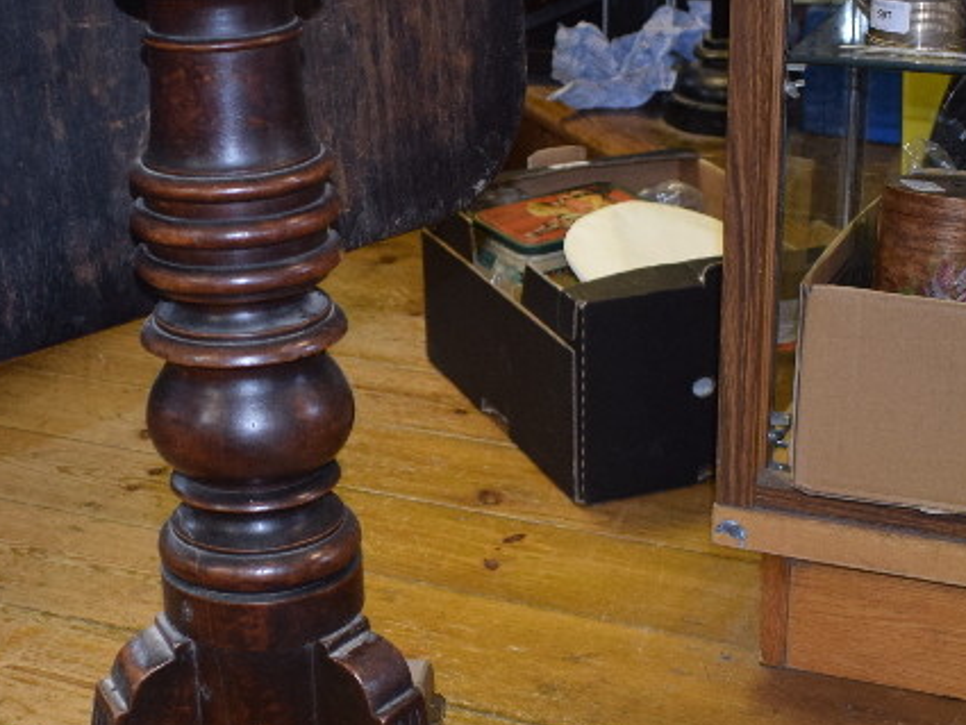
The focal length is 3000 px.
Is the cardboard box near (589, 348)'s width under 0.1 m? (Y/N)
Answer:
N
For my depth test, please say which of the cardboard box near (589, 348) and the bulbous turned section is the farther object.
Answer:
the cardboard box
